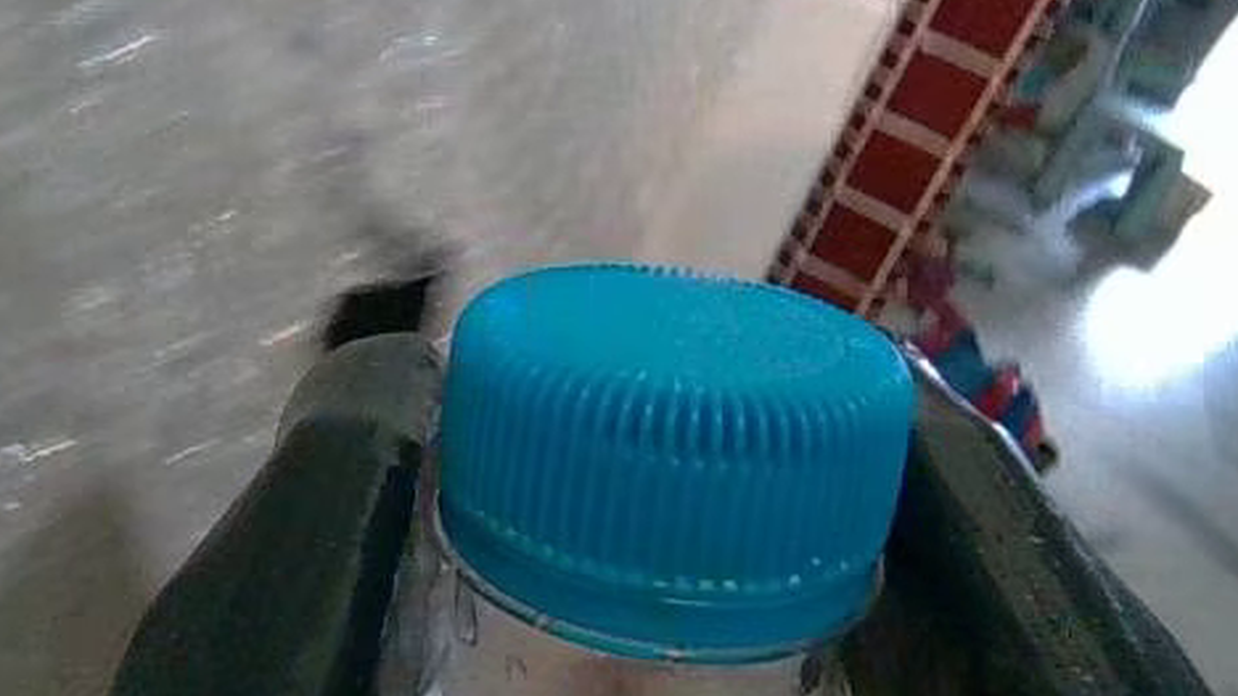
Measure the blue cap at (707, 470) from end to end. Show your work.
Real size ≈ 2.9 cm
Edge pixels: (442, 432), (895, 497)
Size in the image = √((895 − 442)² + (497 − 432)²) = 458 px
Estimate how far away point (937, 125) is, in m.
0.540
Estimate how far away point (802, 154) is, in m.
0.572
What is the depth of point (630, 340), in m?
0.067
